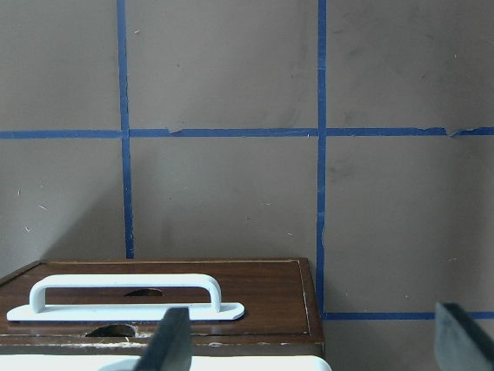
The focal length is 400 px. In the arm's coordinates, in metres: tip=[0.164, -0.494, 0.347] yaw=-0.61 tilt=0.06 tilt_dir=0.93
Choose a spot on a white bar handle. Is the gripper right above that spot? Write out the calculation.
White bar handle: pixel (58, 280)
Going straight down, the gripper lands at: (292, 200)
Offset right in the picture ≈ -0.208 m
Offset up in the picture ≈ -0.045 m
Picture right, in the arm's axes = (cos(yaw), sin(yaw)) = (cos(-0.61), sin(-0.61)) = (0.820, -0.573)
Picture up, in the arm's axes = (-sin(yaw), cos(yaw)) = (0.573, 0.820)
Move = offset right × picture right + offset up × picture up = -0.208 × (0.820, -0.573) + (-0.045) × (0.573, 0.820) = (-0.196, 0.082) m
Target = tip + move = (0.164, -0.494) + (-0.196, 0.082) = (-0.032, -0.412) m
Distance to move = √((-0.196)² + 0.082²) = 0.212 m
Lined up (within 0.02 m)? 0.212 ≥ 0.02, so no
